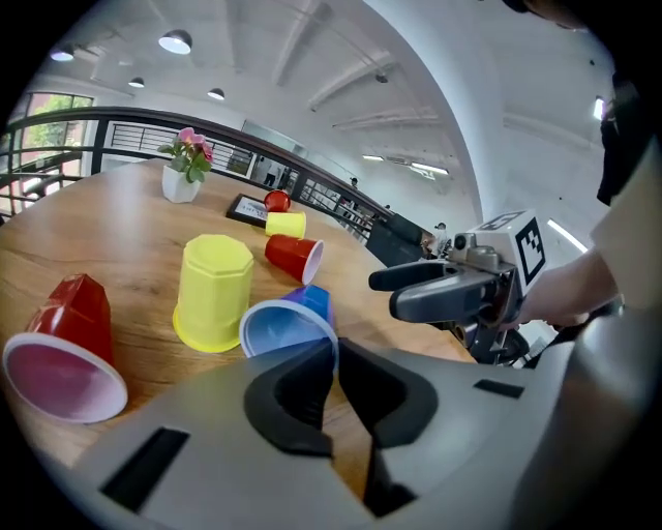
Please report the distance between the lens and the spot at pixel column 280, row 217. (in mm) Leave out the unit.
314
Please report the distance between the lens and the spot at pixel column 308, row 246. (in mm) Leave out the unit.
217
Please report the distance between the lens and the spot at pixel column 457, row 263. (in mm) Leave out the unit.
157
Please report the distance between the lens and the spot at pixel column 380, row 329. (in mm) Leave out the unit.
238
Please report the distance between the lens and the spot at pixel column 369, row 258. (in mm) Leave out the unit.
578
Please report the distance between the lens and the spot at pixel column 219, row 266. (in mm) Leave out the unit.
85
